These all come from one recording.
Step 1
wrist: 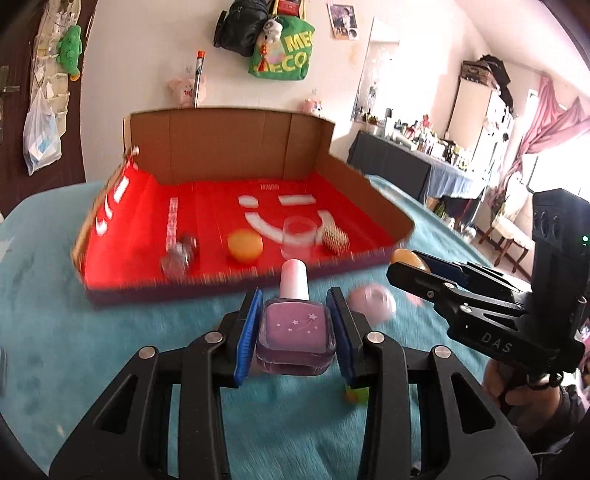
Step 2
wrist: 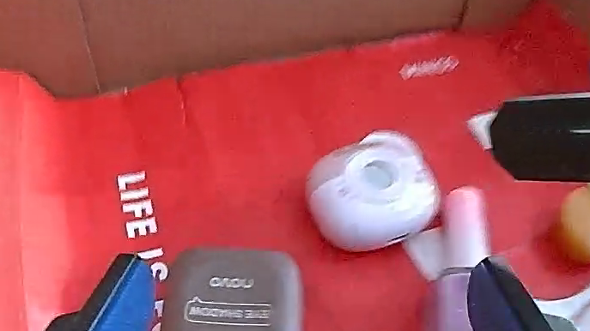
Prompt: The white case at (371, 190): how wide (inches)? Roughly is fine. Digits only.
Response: 2

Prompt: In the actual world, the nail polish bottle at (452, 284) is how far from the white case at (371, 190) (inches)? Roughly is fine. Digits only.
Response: 2

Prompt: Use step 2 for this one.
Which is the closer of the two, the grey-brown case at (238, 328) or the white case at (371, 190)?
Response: grey-brown case

